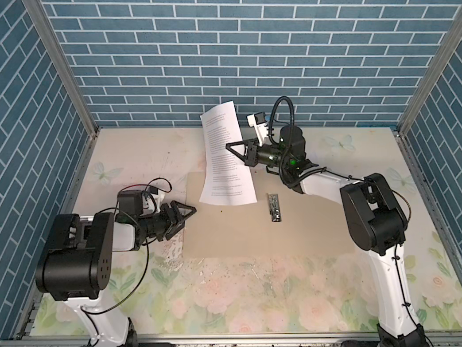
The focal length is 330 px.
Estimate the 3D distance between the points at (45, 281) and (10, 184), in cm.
45.7
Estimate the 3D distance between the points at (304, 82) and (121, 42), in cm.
60.9
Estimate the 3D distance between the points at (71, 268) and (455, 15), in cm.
114.9
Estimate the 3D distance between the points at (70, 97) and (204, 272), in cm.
75.3
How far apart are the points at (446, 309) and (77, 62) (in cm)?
128.6
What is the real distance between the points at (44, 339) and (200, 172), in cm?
61.4
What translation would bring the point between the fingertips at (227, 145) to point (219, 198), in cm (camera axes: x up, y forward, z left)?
-16.2, 6.9, 2.7
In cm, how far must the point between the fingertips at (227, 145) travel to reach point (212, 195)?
18.9
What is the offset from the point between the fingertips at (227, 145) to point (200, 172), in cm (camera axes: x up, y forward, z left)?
-8.5, 16.4, 9.5
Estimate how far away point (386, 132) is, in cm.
125.3
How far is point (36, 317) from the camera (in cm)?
81.5
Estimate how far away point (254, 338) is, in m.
0.788
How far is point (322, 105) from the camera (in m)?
1.196
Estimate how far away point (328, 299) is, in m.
0.847
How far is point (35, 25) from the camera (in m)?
0.928
